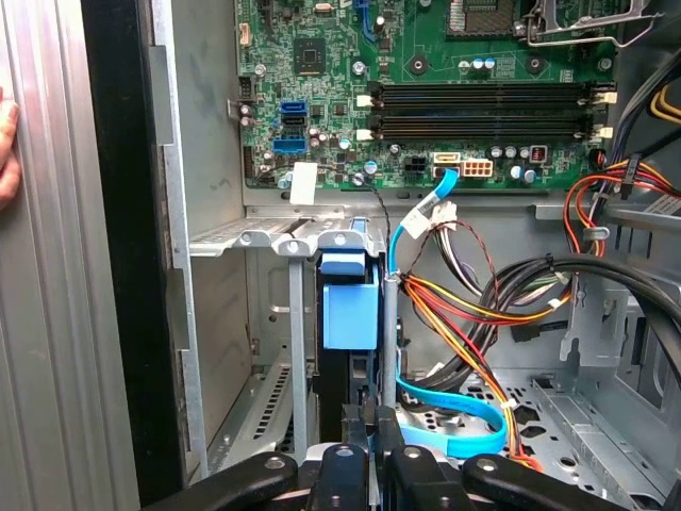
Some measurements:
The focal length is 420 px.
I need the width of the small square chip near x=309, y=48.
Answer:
The small square chip near x=309, y=48: about 0.021 meters.
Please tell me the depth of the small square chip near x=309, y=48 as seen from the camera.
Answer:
The small square chip near x=309, y=48 sits about 0.278 meters away.
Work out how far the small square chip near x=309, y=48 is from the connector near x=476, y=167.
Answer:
About 0.136 meters apart.
